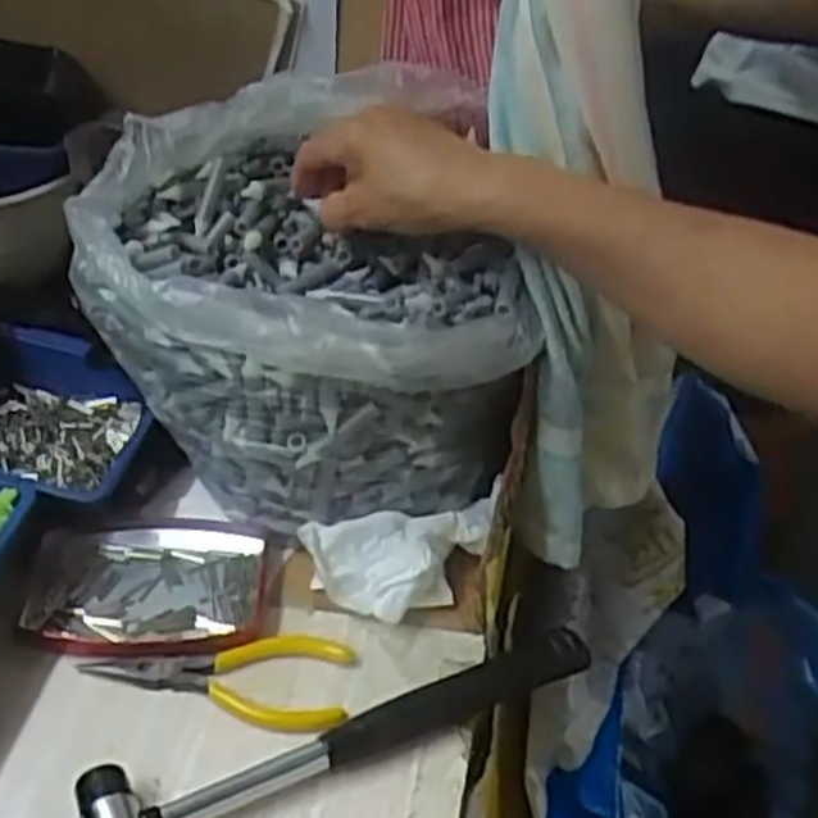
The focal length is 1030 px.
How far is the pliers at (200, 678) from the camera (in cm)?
48.2
